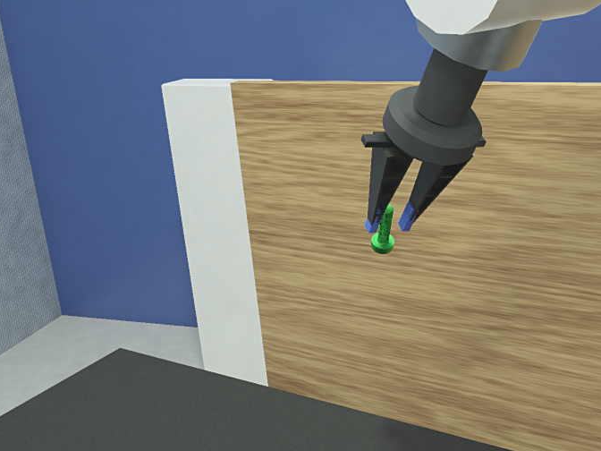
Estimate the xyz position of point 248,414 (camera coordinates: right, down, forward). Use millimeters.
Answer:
(-54, 195, 843)

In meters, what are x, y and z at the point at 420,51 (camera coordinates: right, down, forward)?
(0.385, -0.557, 2.588)

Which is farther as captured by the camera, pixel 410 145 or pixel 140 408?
pixel 140 408

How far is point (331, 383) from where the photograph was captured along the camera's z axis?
123.3 centimetres

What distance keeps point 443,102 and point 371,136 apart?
0.06 meters

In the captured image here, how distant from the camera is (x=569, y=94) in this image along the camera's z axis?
0.89m

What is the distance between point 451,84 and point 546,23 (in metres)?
2.03

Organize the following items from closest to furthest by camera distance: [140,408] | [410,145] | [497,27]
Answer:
1. [497,27]
2. [410,145]
3. [140,408]

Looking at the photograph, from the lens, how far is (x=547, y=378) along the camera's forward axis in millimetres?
1015

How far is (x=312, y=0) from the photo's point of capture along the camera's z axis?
8.776ft

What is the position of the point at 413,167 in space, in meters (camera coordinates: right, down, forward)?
(0.145, -0.074, 1.033)

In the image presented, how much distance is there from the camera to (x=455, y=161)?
22.77 inches

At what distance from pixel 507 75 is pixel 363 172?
5.188ft

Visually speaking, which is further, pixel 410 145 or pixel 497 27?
pixel 410 145

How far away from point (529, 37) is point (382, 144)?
130 millimetres

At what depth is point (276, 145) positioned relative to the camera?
3.776 ft

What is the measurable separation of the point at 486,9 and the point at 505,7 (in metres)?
0.01

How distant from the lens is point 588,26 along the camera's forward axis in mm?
2368

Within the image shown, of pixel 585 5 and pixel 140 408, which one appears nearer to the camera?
pixel 585 5

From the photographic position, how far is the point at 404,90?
23.50 inches

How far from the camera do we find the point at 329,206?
44.50 inches

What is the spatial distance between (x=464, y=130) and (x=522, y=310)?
489 millimetres

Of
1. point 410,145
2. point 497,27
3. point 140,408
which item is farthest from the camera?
point 140,408
